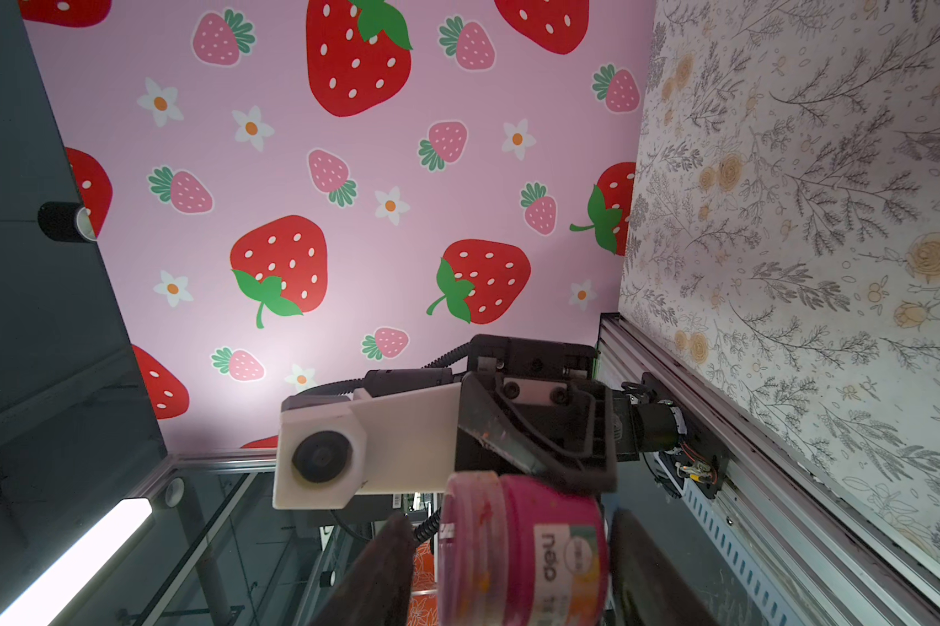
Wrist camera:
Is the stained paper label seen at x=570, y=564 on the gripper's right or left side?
right

